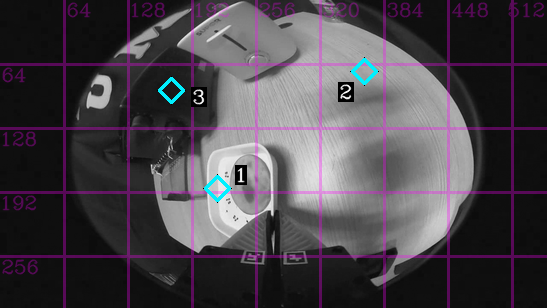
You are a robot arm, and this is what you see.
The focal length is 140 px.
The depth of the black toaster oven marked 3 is 15.8 centimetres.
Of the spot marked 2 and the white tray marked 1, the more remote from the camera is the white tray marked 1.
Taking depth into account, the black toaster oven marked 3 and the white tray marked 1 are 21.8 centimetres apart.
